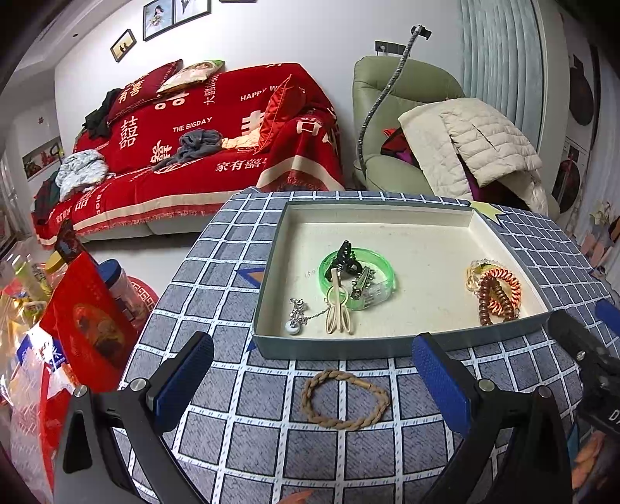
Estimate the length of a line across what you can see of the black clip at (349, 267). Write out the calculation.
Physical size ≈ 3.0 cm
Edges: (334, 258), (360, 274)
Apparent size = sqrt((360 - 334)^2 + (274 - 258)^2) = 31 px
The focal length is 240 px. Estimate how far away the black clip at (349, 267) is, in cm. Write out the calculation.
Depth = focal length * physical size / apparent size = 240 * 3.0 / 31 = 23.2 cm
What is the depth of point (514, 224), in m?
0.34
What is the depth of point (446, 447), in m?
0.11
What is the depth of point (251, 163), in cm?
90.2
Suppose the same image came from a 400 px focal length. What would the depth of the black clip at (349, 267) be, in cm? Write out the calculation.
Depth = focal length * physical size / apparent size = 400 * 3.0 / 31 = 38.7 cm
